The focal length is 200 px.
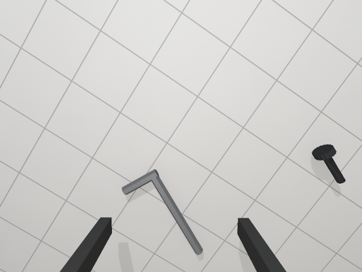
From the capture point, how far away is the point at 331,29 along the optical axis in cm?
14.4

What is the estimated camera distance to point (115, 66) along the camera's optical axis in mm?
147

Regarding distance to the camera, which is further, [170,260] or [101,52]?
[170,260]

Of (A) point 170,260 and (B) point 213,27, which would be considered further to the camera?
(A) point 170,260

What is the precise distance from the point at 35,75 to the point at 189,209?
15.6cm

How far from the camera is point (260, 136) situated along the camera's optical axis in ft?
0.505

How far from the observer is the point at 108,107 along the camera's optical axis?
0.151 metres

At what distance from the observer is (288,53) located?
14.6 centimetres

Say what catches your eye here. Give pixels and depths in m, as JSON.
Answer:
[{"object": "hex key", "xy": [168, 202], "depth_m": 0.155}, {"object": "bolt", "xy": [327, 156], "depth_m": 0.142}]

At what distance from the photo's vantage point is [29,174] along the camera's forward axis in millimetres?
158

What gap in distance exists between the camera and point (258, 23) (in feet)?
0.469

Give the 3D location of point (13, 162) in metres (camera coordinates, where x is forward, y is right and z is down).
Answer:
(0.157, -0.131, 0.021)

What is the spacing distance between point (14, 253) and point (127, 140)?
0.449ft

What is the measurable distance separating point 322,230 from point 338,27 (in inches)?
6.17

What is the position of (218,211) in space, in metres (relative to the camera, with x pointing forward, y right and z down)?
(0.162, 0.031, 0.061)

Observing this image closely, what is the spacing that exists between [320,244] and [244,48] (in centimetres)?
17.0

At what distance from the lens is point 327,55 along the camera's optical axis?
0.479ft
